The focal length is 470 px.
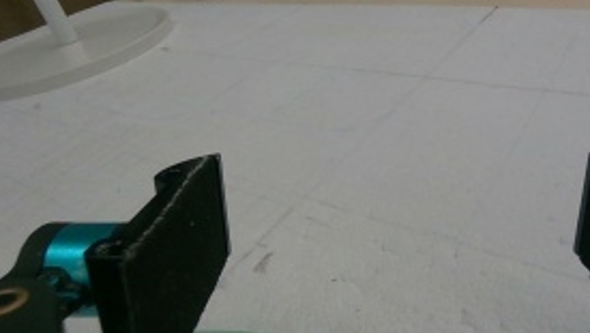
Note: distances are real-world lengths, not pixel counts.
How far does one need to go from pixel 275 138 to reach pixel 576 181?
6.05 inches

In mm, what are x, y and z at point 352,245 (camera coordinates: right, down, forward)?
(23, 31, 179)

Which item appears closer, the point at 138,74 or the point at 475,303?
the point at 475,303

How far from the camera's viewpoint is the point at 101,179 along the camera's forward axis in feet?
0.905

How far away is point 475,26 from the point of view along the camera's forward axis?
330 mm

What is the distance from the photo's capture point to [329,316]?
15.5cm

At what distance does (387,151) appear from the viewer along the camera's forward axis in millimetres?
226

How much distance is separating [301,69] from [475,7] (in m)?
0.157

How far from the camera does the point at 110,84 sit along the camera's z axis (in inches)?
16.18

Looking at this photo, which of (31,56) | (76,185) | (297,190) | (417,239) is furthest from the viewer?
(31,56)

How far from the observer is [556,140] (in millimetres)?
198

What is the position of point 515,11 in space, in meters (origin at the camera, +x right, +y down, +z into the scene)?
(0.169, -0.118, 0.336)

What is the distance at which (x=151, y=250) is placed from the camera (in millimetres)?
76

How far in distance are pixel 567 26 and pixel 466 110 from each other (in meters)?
0.125

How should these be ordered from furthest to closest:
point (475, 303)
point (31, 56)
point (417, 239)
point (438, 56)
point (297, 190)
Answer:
point (31, 56)
point (438, 56)
point (297, 190)
point (417, 239)
point (475, 303)

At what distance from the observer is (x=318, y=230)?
7.55 inches

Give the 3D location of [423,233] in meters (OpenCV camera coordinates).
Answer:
(0.050, 0.025, 0.174)

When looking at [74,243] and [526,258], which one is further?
[526,258]

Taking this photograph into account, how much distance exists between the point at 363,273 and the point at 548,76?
16.8cm

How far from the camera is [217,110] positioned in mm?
314

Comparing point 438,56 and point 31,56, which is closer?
point 438,56

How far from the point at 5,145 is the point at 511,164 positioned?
1.105 feet

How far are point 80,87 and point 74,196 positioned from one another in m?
0.191
